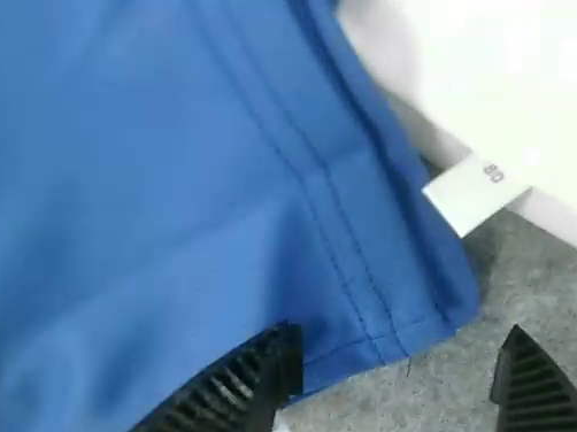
Q1. please estimate depth for the white label
Options: 0.175 metres | 0.123 metres
A1. 0.123 metres

Q2. For a two-finger grasp, how wide is the white label?
Options: 0.028 metres | 0.018 metres
A2. 0.018 metres

